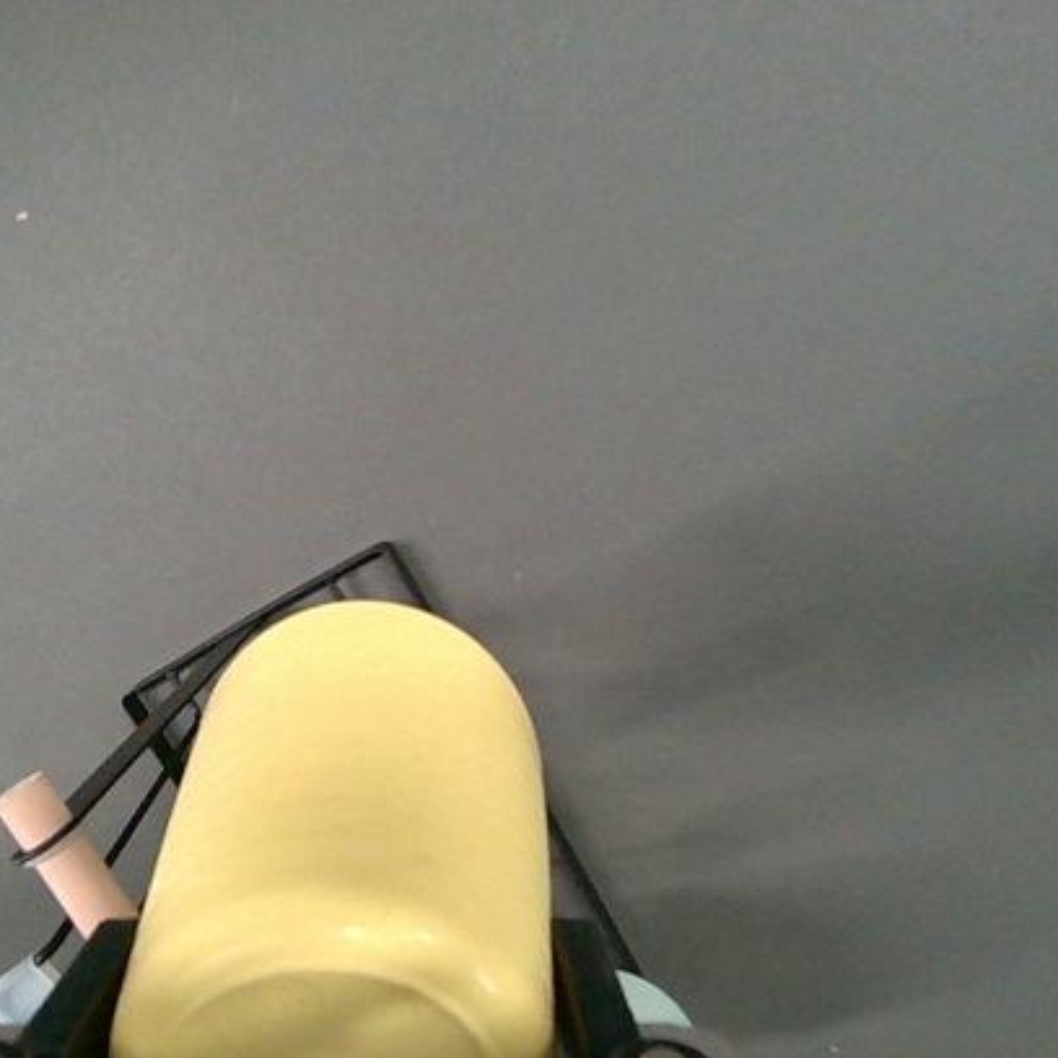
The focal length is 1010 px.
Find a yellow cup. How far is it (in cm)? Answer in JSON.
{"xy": [330, 1038], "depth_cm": 12.3}
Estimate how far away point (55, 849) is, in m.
0.236
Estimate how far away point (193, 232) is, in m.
0.366
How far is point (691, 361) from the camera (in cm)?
35.2
